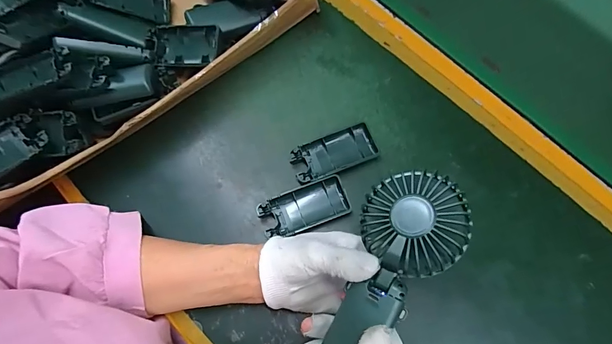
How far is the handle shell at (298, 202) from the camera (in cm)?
37.9
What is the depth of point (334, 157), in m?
0.386
